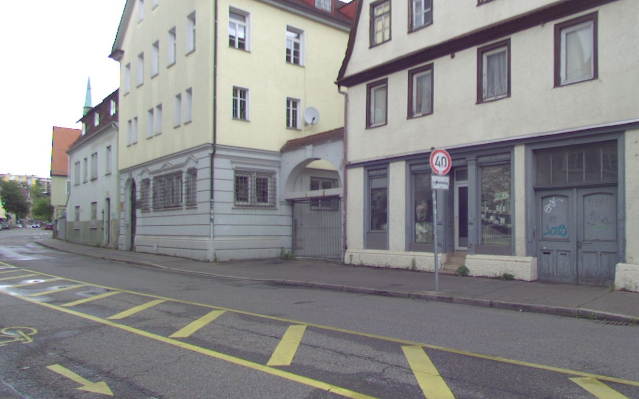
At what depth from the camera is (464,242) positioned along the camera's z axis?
1422 centimetres

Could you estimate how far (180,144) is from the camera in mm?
21536

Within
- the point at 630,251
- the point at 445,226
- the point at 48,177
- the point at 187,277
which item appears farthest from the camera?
the point at 48,177

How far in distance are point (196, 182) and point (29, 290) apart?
30.1 ft

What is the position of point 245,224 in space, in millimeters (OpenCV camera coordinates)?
(-3021, 1010, 20386)

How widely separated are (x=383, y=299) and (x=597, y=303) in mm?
4201

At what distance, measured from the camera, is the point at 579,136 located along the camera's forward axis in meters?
11.0

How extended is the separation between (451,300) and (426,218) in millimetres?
5403

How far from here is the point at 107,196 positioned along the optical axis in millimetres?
30741

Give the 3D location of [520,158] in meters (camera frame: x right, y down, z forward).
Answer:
(5.23, -1.05, 12.20)

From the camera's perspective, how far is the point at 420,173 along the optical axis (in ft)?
49.7

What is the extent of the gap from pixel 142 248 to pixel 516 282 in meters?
19.4

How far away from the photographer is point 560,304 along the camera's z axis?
8584mm

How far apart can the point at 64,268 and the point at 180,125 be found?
7142 mm

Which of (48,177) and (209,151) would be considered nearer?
(209,151)

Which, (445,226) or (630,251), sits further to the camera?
(445,226)

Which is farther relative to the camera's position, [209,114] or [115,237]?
[115,237]

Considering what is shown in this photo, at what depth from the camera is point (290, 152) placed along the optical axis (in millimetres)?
20876

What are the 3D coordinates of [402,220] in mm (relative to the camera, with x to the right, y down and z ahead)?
(2705, 648, 15424)

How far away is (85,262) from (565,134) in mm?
19719

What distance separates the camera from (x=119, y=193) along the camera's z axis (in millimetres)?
29486

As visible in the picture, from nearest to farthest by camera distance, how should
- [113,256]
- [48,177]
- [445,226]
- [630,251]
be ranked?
[630,251]
[445,226]
[113,256]
[48,177]

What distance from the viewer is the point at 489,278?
12.5m
